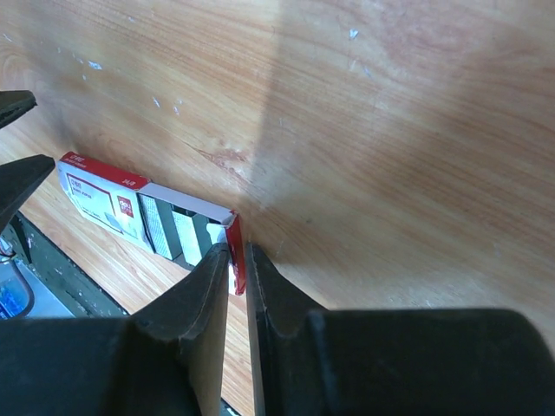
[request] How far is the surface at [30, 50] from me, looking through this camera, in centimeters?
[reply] About 17.4 cm.
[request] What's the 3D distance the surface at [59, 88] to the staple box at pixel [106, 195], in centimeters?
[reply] About 5.9 cm.
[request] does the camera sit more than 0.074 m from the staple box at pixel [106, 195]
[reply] Yes.
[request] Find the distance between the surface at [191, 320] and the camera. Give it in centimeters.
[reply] About 7.1 cm.
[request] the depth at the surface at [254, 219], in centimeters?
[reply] About 14.1 cm.
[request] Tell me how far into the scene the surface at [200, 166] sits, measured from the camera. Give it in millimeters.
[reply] About 143 mm.
